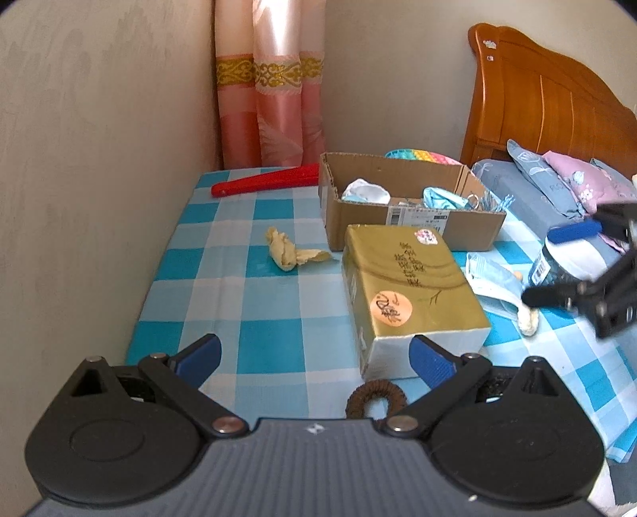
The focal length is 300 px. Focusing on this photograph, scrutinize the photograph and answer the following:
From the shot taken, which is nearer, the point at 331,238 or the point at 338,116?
the point at 331,238

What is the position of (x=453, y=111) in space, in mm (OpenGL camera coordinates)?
(614, 691, -1081)

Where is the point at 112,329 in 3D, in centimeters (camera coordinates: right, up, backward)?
(-17.6, -5.4, -20.9)

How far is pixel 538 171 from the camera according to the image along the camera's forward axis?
33.52 inches

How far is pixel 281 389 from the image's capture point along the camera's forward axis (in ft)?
0.709

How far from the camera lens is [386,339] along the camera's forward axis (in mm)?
184

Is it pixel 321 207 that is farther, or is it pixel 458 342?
pixel 321 207

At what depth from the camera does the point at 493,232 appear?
334mm

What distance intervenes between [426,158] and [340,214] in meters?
0.398

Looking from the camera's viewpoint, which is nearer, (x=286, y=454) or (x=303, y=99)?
(x=286, y=454)

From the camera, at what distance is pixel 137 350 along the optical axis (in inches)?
9.14

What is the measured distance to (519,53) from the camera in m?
0.793

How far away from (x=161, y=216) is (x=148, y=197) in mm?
45

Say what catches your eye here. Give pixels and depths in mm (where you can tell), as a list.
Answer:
- brown hair tie [371,395]
- open cardboard box [415,222]
- gold tissue pack [409,285]: 218 mm
- red folded fan [266,184]: 456 mm
- crumpled yellow cloth [285,250]: 308 mm
- light blue mask packet [491,284]: 265 mm

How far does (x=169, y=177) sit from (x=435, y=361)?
0.384 meters

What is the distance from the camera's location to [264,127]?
0.552m

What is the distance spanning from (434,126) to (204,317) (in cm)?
126.7

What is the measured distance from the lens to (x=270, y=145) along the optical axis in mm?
571
